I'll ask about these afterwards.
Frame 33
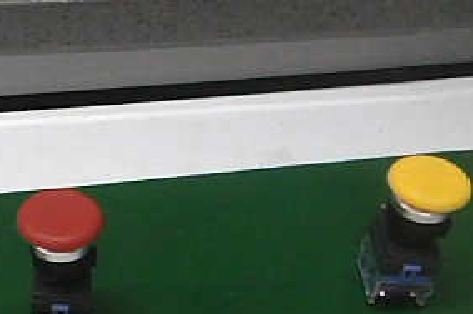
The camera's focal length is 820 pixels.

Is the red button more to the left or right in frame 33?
Left.

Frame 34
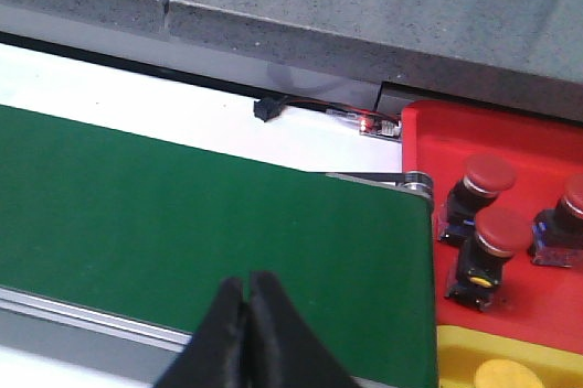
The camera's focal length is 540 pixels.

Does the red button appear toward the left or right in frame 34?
Right.

